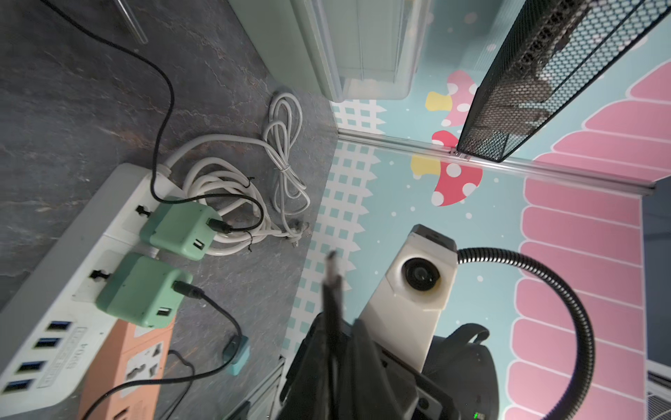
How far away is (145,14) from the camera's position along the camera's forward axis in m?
0.187

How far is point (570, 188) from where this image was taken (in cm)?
72.5

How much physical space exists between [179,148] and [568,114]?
0.783 m

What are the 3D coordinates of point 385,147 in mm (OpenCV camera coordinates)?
(172, -192, 848)

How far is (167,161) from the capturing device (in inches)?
8.59

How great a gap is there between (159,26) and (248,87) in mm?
127

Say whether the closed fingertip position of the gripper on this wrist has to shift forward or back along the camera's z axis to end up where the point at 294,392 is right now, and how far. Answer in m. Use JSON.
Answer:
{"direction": "back", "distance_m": 0.032}

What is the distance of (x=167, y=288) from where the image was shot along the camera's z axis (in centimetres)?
16.9

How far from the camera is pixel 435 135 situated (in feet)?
2.489

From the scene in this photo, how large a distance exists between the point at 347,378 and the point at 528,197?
0.896 m

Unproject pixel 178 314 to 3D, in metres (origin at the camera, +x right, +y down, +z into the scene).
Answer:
(-0.194, 0.124, 0.282)

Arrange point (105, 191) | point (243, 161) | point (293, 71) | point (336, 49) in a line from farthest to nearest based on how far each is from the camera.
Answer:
point (243, 161), point (293, 71), point (336, 49), point (105, 191)

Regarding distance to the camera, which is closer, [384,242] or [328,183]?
[384,242]

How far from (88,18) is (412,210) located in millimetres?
768

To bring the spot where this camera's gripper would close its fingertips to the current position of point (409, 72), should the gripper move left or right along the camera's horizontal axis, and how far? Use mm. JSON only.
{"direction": "right", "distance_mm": 87}

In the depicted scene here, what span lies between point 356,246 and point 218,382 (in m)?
0.496

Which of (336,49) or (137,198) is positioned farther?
(336,49)

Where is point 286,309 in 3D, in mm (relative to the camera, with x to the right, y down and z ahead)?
(-145, 276, 654)

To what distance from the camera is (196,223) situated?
186 millimetres

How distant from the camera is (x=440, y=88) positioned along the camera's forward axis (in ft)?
1.893

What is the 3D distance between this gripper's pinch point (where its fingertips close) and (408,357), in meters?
0.081

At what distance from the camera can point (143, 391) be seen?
0.719ft

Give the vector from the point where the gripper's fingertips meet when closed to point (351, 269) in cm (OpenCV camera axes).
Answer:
(4.3, 15.2, 67.6)

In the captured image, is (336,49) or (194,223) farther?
(336,49)

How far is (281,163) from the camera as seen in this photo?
16.18 inches

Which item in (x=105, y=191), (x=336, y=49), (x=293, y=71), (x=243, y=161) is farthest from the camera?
(x=243, y=161)

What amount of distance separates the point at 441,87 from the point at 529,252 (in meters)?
0.527
